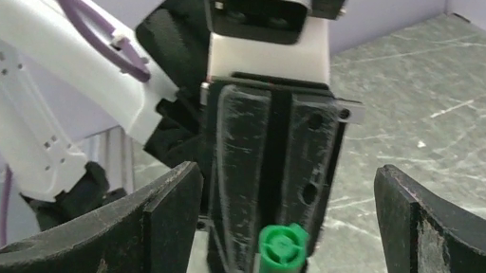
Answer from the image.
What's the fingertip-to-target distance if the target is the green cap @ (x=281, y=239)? 43mm
